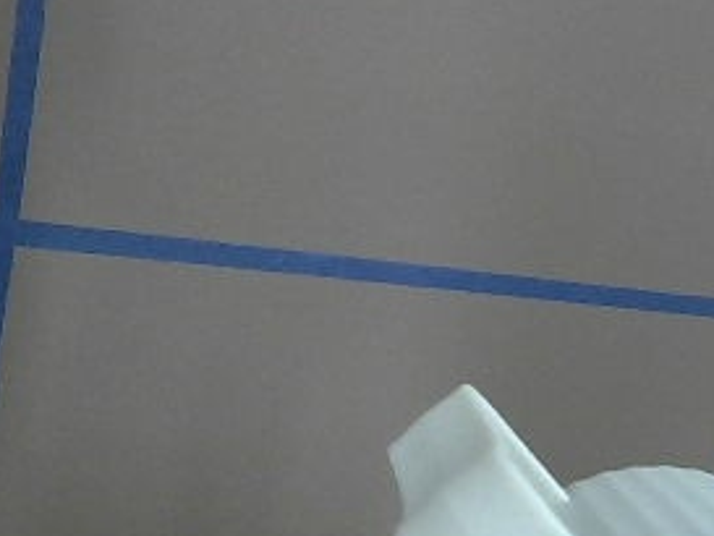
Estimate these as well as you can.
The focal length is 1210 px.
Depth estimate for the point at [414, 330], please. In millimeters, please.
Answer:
535 millimeters.
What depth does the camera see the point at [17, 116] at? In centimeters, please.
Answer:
44.2 centimeters.
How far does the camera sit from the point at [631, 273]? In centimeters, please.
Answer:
58.0 centimeters.
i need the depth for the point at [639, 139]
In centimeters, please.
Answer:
56.5 centimeters.
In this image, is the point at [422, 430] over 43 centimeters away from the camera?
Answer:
No.
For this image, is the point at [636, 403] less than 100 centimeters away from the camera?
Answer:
Yes.
